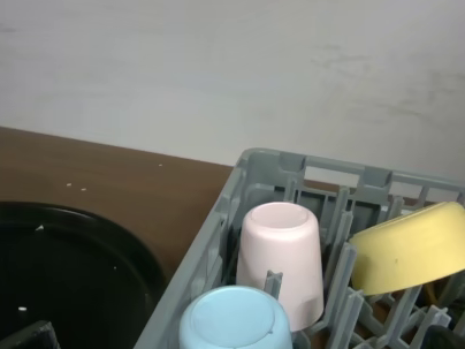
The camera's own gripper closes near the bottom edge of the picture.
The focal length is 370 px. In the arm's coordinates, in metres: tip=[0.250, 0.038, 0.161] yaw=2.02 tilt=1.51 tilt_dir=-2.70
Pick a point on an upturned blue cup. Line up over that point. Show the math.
Upturned blue cup: pixel (237, 346)
Spot straight below the gripper: below the picture
Error right in the picture ≈ 0.008 m
Error up in the picture ≈ 0.058 m
Picture right, in the arm's axes = (cos(yaw), sin(yaw)) = (cos(2.02), sin(2.02)) = (-0.434, 0.901)
Picture up, in the arm's axes = (-sin(yaw), cos(yaw)) = (-0.901, -0.434)
Move = error right × picture right + error up × picture up = 0.008 × (-0.434, 0.901) + 0.058 × (-0.901, -0.434) = (-0.056, -0.018) m
New position = tip + move = (0.250, 0.038) + (-0.056, -0.018) = (0.194, 0.020) m
Distance to move = √((-0.056)² + (-0.018)²) = 0.059 m
Lined up before the move (within 0.02 m)? 0.059 ≥ 0.02, so no
